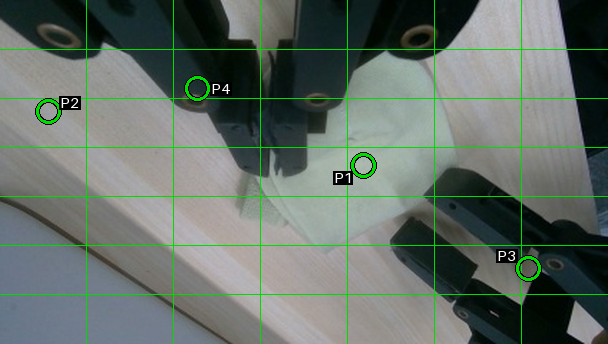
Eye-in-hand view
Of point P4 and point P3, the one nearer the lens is point P4.
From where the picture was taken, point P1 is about 130 millimetres away.
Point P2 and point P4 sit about 112 millimetres from each other.
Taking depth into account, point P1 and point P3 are 165 millimetres apart.
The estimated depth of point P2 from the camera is 131 millimetres.
